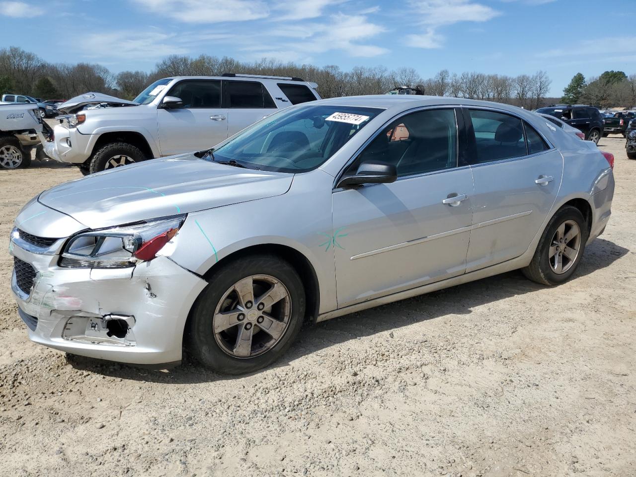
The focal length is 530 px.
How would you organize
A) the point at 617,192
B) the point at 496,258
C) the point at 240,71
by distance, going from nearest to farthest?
the point at 496,258 → the point at 617,192 → the point at 240,71

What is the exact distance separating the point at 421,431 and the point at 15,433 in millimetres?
2042

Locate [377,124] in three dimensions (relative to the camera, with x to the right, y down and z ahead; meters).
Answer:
(0.41, -0.79, 3.69)

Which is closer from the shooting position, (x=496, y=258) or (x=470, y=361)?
(x=470, y=361)

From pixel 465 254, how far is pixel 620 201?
651cm

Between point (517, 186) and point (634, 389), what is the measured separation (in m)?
1.73

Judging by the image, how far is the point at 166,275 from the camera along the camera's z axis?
2.81 m

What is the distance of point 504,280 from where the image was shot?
16.7 feet

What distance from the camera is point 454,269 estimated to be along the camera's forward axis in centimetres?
407

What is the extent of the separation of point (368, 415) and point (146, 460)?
114cm

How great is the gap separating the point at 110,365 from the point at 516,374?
2526 millimetres

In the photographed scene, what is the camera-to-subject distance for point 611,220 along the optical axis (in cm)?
764

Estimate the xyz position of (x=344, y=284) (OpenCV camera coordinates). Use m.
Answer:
(0.17, 0.30, 3.48)

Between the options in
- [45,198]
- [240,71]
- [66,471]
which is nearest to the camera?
[66,471]

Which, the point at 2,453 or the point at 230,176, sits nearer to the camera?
the point at 2,453

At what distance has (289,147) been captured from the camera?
3.82 m

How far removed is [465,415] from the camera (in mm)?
2881

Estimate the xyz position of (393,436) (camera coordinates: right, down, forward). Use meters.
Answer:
(0.38, 1.00, 2.68)

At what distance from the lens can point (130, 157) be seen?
8.82 m

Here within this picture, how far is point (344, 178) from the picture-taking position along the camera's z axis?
342cm

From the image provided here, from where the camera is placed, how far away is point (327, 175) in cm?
343

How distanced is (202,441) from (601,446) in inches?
77.8

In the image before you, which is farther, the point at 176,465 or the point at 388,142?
the point at 388,142
